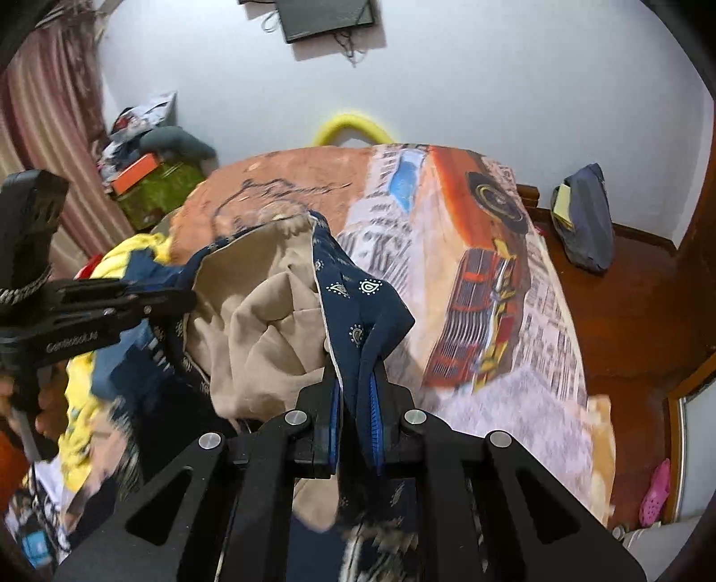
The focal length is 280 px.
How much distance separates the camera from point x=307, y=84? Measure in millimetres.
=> Roughly 1003 mm
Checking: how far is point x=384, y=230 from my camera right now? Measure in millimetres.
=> Roughly 403 mm
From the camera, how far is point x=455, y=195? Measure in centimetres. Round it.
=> Roughly 45 cm
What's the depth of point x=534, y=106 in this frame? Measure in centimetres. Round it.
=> Roughly 77 cm
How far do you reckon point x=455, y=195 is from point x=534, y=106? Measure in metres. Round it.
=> Roughly 0.94 m
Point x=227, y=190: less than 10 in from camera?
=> No
